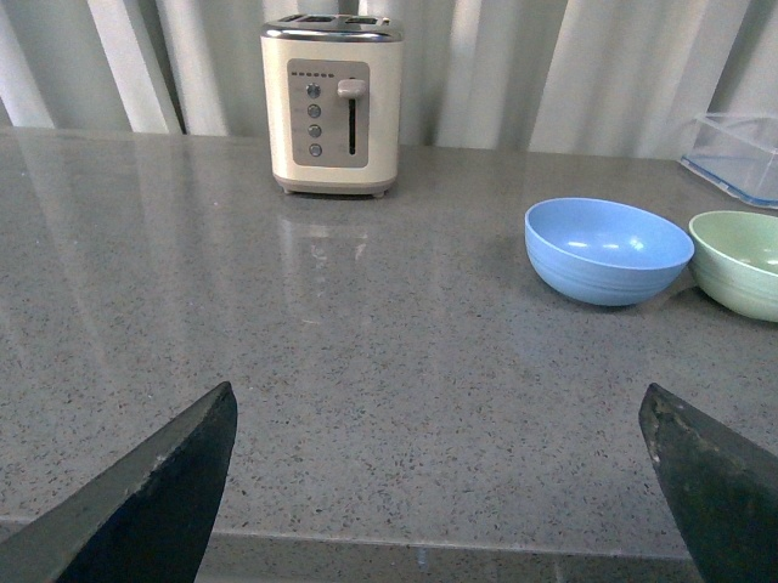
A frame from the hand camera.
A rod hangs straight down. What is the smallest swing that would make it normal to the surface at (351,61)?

86 deg

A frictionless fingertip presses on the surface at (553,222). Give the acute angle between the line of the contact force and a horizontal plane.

21 deg

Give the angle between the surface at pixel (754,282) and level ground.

74 deg

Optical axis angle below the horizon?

32 deg

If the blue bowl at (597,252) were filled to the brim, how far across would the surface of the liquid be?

12.8 cm

